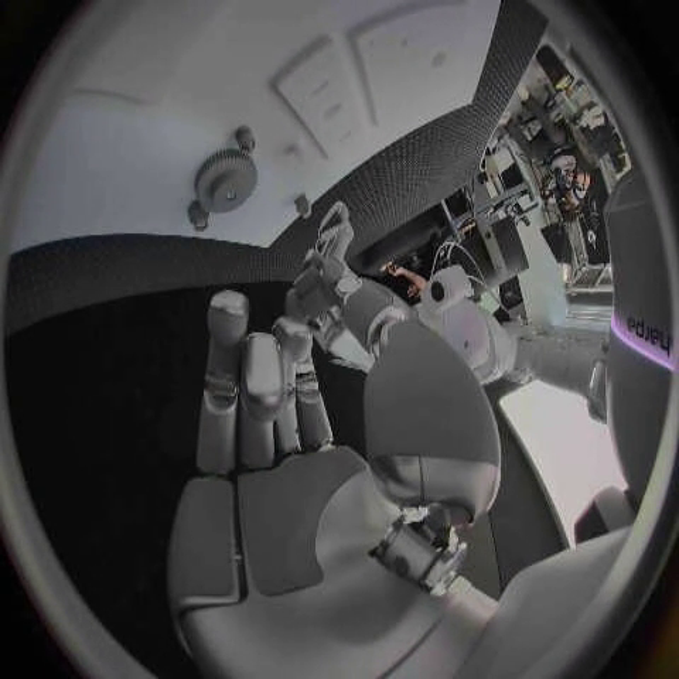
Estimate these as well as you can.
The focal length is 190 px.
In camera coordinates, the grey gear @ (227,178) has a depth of 0.13 m.
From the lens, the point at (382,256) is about 1.54 m away.
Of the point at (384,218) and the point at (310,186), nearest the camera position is the point at (310,186).
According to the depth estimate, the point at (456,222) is 1.01 m from the camera.
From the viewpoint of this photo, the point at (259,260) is 0.35 m away.
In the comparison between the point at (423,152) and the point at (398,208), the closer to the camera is the point at (423,152).
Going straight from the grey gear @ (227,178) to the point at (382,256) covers 1.57 m.
